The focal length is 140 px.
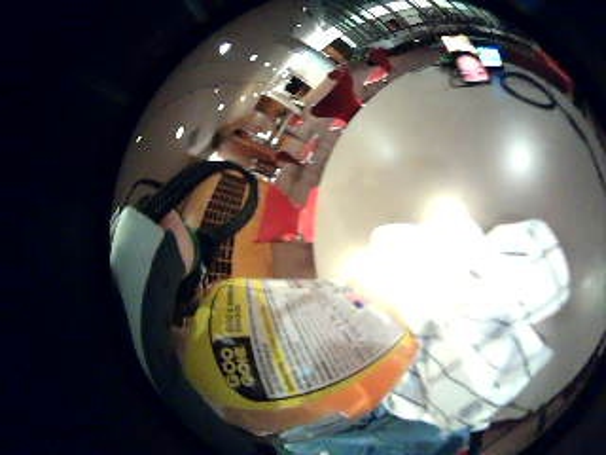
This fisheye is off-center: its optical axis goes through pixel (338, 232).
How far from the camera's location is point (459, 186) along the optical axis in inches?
6.59

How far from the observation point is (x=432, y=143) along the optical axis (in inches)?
8.35

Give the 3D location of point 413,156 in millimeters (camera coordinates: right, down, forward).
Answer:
(147, -151, 241)

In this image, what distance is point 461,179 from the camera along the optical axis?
0.166m

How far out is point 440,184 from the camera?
0.193m

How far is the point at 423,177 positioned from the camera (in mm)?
218

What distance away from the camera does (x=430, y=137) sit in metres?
0.216

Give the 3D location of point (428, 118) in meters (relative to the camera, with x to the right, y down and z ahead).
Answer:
(0.195, -0.248, 0.218)

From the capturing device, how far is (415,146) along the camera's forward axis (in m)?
0.240

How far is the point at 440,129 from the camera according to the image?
199mm

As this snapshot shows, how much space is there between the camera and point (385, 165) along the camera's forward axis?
0.290 m

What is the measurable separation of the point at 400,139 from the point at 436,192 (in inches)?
6.55

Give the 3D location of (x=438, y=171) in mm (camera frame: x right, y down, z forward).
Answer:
(167, -103, 197)
